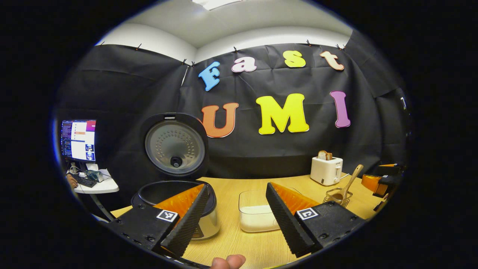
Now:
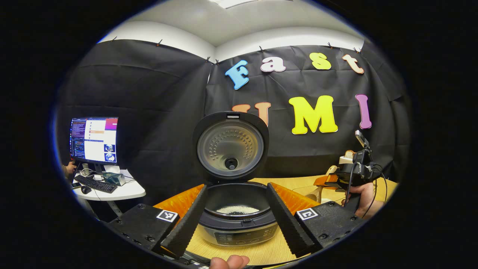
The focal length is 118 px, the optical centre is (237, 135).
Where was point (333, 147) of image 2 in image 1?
[304, 147]
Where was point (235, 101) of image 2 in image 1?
[205, 102]
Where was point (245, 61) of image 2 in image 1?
[218, 62]
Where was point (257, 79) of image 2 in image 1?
[227, 80]
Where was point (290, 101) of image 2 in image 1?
[257, 100]
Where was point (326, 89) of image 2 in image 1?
[297, 87]
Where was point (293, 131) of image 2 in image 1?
[260, 131]
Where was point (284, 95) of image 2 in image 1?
[252, 95]
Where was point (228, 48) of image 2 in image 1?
[208, 50]
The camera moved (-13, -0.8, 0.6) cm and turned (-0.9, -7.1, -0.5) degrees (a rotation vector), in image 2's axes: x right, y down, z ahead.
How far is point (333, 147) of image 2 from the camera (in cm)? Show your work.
In image 1: (304, 147)
Lens distortion: too large to triangulate
Estimated depth ~ 56.7 cm
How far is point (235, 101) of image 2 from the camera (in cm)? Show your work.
In image 1: (205, 102)
Lens distortion: too large to triangulate
Estimated depth ~ 92.8 cm
